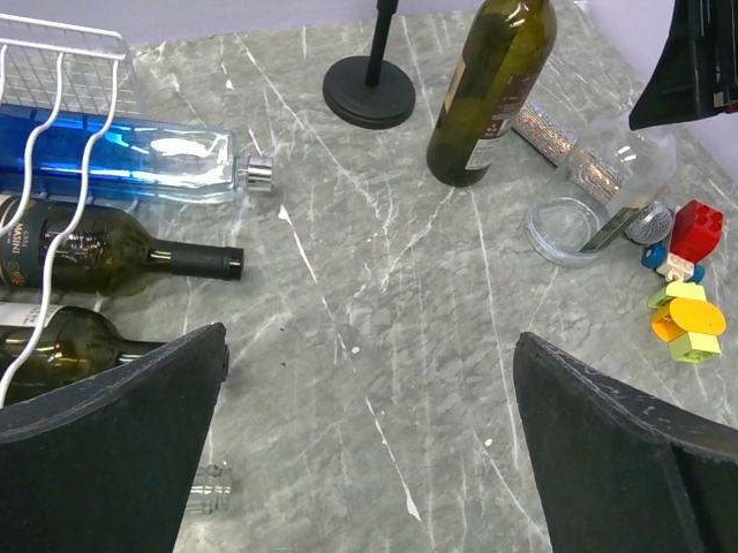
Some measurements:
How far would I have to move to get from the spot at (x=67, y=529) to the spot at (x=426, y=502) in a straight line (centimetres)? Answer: ~37cm
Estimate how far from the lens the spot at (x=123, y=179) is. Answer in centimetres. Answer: ~44cm
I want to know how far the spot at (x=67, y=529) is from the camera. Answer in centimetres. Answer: ~7cm
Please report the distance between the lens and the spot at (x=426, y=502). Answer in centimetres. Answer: ~40cm
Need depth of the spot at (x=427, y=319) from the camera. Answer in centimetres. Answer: ~48cm
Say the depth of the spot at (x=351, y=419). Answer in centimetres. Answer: ~42cm
